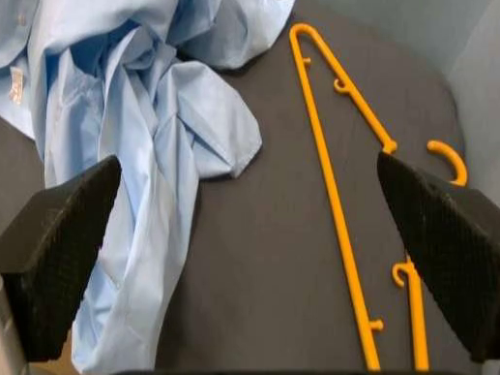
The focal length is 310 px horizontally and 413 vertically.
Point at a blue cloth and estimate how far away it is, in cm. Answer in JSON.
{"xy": [91, 11], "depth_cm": 29.5}
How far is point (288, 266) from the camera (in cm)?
32.5
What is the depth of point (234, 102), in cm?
36.8
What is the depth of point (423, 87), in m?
0.517
